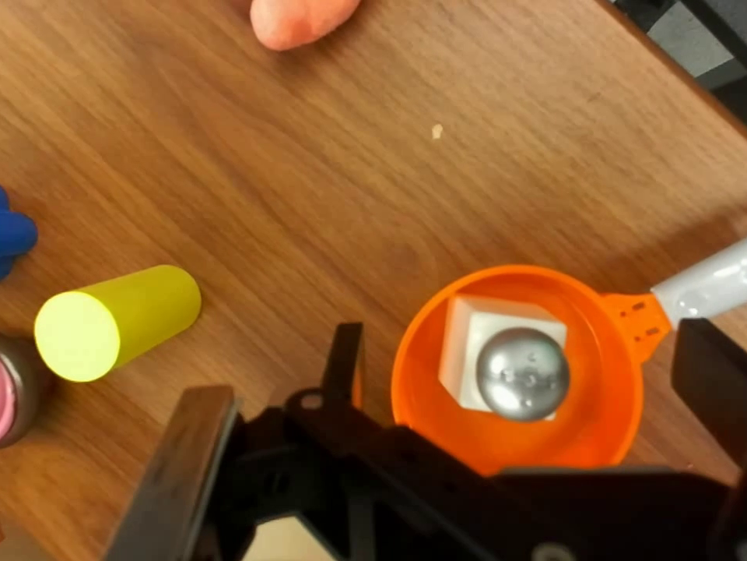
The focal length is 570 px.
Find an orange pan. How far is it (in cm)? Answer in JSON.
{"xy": [618, 324], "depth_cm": 20.2}
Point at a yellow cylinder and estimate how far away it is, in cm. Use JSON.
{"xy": [103, 322], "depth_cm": 18.9}
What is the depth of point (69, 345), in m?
0.191
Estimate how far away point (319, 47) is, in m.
0.223
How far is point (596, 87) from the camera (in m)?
0.214
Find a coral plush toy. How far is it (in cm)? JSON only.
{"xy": [292, 22], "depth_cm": 19.2}
